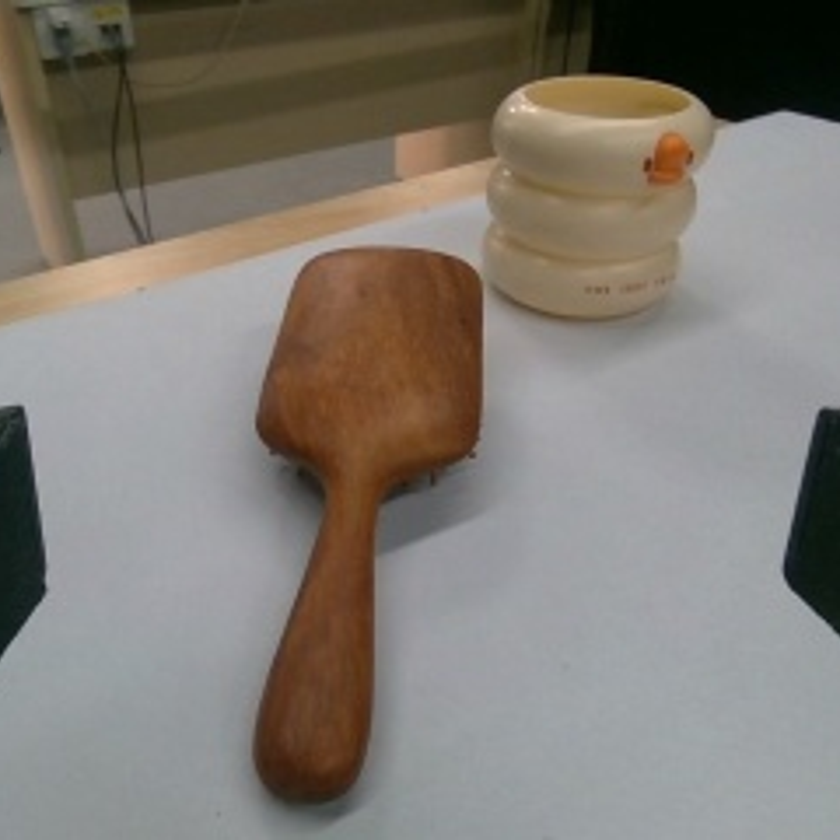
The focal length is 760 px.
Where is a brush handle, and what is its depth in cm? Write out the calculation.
Position in the image: (320, 680)
Edges: (281, 637), (372, 644)
Apparent size = √((372 - 281)² + (644 - 637)²) = 91 px
Physical size ≈ 2.6 cm
Distance = focal length · physical size / apparent size = 760 · 2.6 / 91 = 21.7 cm
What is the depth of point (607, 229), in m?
0.357
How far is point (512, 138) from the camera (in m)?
0.361
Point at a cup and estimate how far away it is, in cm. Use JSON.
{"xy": [603, 138], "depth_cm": 33.5}
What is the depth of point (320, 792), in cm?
19.2
